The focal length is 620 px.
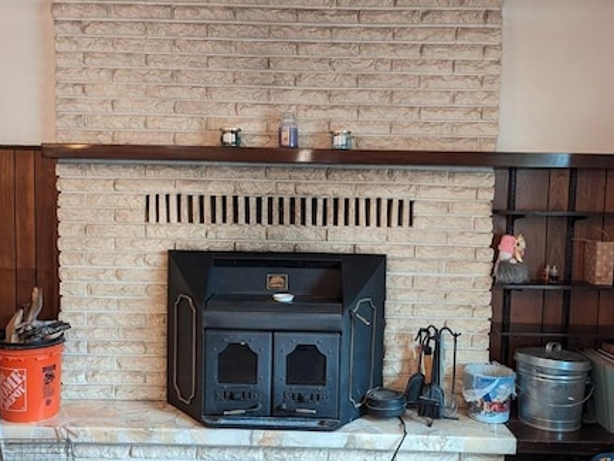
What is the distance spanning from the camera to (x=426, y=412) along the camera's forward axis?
2807 mm

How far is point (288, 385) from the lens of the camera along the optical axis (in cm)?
274

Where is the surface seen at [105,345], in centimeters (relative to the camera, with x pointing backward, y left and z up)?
(-297, 98, -56)

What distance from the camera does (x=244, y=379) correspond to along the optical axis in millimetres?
2756

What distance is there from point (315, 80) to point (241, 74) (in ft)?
1.15

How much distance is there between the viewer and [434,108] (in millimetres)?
3002

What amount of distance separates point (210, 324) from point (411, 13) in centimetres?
171

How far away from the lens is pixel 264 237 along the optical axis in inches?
118

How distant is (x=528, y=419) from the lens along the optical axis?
2869 mm

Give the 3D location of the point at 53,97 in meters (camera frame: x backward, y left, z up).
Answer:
(-3.06, 1.25, 0.65)

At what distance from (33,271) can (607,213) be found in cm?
282

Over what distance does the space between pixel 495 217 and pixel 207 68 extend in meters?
1.57

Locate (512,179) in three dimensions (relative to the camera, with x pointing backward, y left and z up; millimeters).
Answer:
(-3138, -1013, 249)

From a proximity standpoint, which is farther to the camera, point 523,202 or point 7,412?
point 523,202

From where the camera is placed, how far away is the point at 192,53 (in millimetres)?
2965

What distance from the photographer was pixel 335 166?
2.96m

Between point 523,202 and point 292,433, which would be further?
point 523,202

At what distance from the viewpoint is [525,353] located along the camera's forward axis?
115 inches

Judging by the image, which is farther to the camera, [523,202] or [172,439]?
[523,202]

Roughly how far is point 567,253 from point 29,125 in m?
2.75

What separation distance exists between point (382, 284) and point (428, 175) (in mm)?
567
